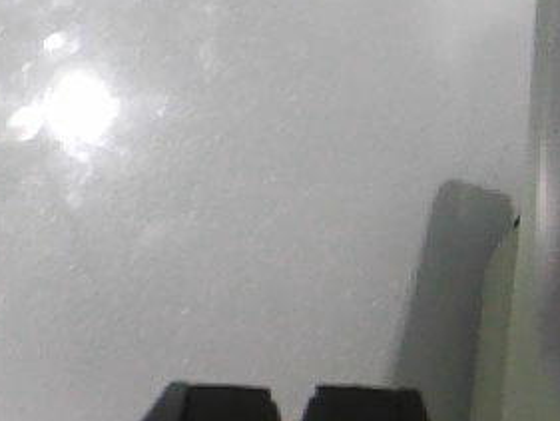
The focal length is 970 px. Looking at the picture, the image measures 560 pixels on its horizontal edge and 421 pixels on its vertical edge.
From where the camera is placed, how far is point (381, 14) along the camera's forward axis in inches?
16.27

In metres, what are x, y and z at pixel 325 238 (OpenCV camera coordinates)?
(0.017, 0.011, 0.367)

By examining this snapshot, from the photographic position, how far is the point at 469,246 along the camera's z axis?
0.384 metres

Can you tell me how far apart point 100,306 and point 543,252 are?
0.234 m

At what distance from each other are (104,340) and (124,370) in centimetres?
1.2

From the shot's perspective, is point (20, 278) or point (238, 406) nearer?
point (238, 406)

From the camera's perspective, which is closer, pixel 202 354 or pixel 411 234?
pixel 202 354

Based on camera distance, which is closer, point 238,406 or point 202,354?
point 238,406

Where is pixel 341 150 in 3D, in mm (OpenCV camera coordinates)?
(24, -23, 383)

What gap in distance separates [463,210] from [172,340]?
130 mm

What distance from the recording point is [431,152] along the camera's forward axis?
0.395m

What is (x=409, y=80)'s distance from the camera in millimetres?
405

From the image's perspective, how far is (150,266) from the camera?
34.4 cm

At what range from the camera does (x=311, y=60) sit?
0.395 meters

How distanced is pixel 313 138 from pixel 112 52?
3.27 inches

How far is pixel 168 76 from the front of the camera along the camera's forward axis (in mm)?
374

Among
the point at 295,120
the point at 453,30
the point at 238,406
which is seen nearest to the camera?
the point at 238,406

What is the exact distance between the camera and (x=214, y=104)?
375mm

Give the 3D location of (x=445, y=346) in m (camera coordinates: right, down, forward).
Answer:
(0.062, 0.051, 0.365)

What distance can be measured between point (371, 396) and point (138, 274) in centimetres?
23.7

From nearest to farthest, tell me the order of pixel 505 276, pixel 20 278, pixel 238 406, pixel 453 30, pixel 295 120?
pixel 238 406 → pixel 20 278 → pixel 505 276 → pixel 295 120 → pixel 453 30

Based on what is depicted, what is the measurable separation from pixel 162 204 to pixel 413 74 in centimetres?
12.4

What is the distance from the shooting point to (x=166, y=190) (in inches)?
14.02
